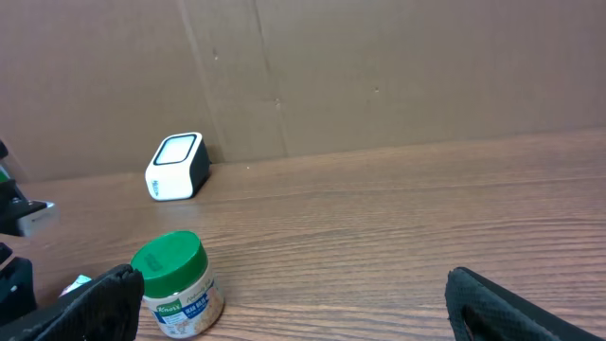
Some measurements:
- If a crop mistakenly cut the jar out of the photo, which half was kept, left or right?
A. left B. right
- B. right
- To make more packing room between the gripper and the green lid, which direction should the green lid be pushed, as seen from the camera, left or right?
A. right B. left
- B. left
